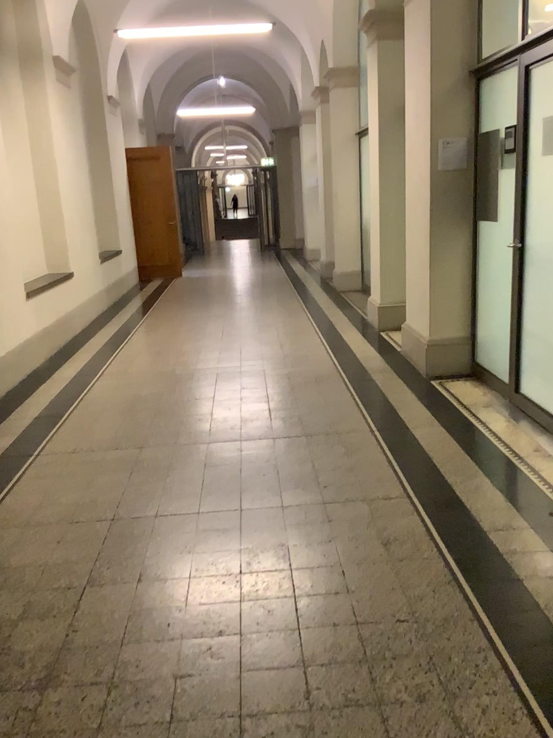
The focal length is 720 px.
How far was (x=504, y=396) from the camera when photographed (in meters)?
4.86

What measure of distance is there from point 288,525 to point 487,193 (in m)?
2.93

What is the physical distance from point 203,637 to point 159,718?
395 mm

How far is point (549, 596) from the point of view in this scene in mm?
2548

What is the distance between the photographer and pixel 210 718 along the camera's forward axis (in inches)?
80.5

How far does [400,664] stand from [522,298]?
9.29ft

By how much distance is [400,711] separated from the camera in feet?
6.63

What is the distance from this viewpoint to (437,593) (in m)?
2.61

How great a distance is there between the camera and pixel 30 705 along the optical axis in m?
2.15

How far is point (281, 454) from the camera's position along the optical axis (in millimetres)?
4120

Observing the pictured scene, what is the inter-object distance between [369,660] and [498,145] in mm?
3558

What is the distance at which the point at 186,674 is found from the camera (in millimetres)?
2244

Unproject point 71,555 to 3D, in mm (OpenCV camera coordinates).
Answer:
(-867, 790, 3049)

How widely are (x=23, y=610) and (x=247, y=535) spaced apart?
959 mm

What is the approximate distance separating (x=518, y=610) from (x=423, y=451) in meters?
1.63

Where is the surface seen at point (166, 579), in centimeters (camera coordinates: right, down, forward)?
(-43, 83, 282)

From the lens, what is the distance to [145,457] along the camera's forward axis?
418cm

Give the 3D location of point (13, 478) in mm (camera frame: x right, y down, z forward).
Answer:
(-1440, 598, 3971)
